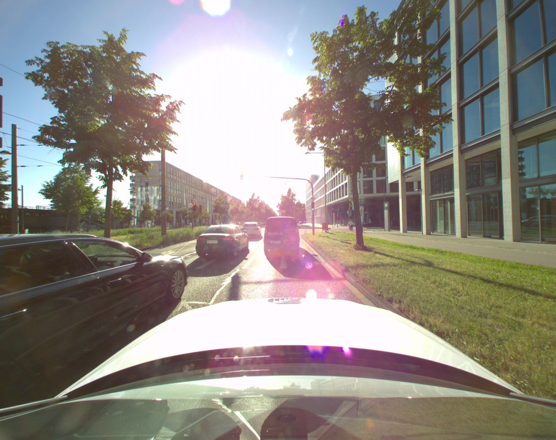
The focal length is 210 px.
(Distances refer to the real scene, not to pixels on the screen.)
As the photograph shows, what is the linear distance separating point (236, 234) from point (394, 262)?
20.7ft

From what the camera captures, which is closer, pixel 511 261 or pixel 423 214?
pixel 511 261

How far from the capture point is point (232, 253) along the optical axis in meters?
8.83

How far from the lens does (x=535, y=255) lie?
849 centimetres

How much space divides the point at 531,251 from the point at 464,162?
1344 centimetres

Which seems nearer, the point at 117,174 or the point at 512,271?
the point at 512,271

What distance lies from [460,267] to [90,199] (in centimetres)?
2733

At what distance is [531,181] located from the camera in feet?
44.6

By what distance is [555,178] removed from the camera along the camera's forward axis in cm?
1238

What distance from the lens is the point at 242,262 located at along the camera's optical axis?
25.5 feet

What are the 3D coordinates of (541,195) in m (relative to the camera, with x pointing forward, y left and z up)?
(13.32, -16.59, 1.44)

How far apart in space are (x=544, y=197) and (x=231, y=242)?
63.6 feet

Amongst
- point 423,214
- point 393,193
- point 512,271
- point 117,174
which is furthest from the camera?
point 393,193

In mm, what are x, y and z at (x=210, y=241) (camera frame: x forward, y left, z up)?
(8309, 2855, -882)

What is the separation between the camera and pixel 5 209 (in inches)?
927

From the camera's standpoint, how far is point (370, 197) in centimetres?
4909

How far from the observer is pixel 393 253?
8.91 meters

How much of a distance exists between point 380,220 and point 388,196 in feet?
20.7

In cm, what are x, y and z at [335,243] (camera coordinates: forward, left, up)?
(1270, -326, -146)

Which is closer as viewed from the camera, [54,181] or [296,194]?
[54,181]

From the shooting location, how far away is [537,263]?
7.02 m

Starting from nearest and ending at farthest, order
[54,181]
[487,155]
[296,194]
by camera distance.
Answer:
[487,155]
[54,181]
[296,194]

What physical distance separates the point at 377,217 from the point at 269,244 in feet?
149
